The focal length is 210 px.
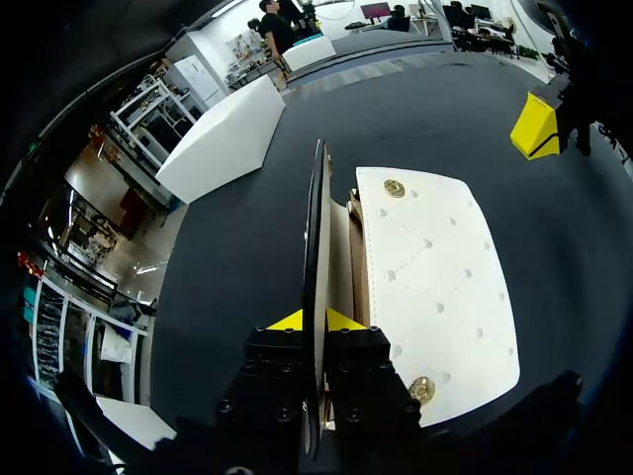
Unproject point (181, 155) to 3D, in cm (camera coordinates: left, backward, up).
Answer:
(32.8, -40.6, 19.5)

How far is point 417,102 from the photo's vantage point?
0.356m

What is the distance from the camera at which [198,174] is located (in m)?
0.460

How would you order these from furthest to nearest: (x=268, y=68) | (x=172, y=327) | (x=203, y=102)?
(x=268, y=68) > (x=203, y=102) > (x=172, y=327)

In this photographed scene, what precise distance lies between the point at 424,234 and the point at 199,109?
4.625 meters

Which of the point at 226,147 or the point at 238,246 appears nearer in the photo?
the point at 238,246

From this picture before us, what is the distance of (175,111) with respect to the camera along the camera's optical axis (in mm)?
2744

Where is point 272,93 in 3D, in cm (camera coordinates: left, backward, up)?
(14.6, -57.1, 47.5)

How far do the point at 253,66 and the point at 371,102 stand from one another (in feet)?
17.100

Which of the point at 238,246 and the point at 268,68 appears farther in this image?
the point at 268,68

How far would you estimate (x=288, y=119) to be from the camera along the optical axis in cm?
55.6

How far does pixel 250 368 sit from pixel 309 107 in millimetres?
654

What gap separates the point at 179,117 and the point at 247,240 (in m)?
4.180

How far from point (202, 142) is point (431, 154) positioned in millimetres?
454

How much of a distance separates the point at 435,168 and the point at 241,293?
0.337 metres

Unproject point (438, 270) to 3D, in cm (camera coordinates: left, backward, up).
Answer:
(-8.0, -11.9, -2.3)

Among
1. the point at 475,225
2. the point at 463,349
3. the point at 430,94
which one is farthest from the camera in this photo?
the point at 430,94

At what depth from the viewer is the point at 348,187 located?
30.6cm

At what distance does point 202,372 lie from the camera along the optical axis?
0.240 m

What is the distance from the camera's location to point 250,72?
3697 millimetres

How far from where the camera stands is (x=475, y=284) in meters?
0.111

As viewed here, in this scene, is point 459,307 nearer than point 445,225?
Yes

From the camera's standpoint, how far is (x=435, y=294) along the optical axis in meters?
0.111
